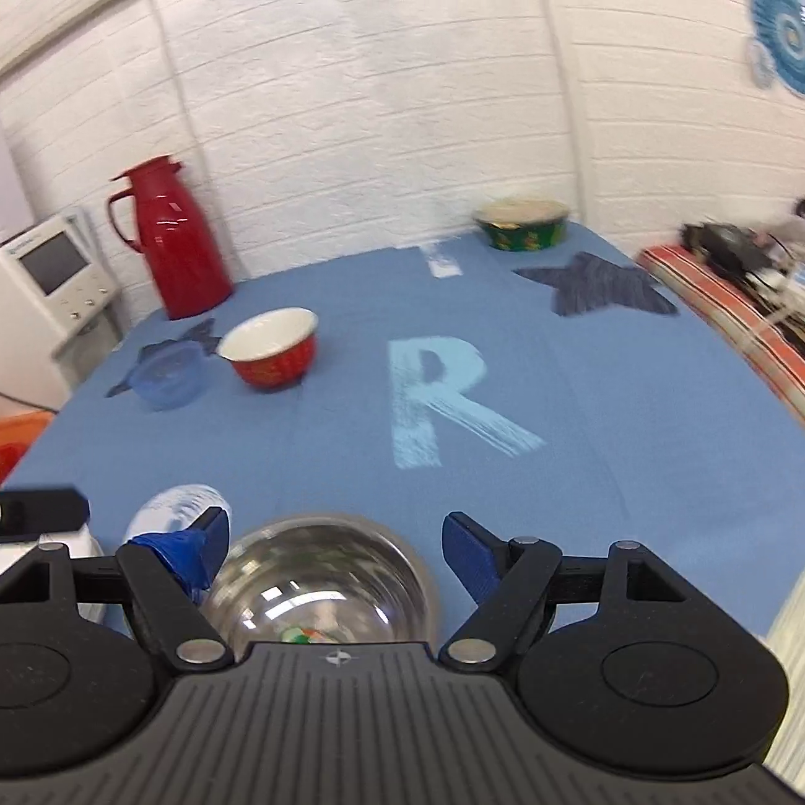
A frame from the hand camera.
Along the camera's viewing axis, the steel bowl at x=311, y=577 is 10.6 inches out.
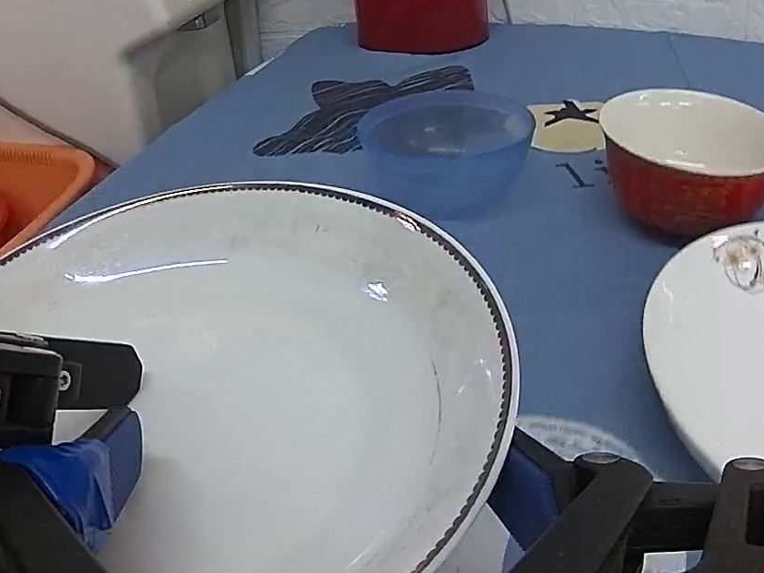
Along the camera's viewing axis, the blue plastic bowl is 16.3 inches out.
